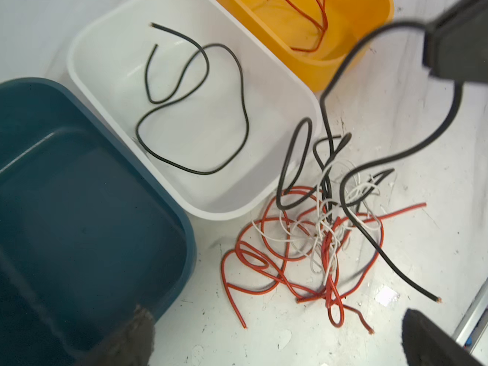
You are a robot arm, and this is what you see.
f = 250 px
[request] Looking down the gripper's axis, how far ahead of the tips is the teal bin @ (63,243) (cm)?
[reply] 13.8 centimeters ahead.
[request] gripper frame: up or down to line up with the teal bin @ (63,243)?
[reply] For pointing at the teal bin @ (63,243), the required vertical shift in the gripper frame is down.
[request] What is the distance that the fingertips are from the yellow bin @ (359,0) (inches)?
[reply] I estimate 15.3 inches.
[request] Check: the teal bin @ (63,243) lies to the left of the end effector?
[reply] yes
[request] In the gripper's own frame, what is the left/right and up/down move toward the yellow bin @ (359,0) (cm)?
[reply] It's 11.2 centimeters right and 14.4 centimeters up in the gripper's frame.
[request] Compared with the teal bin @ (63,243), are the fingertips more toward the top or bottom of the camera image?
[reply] The fingertips are closer to the bottom edge than the teal bin @ (63,243).
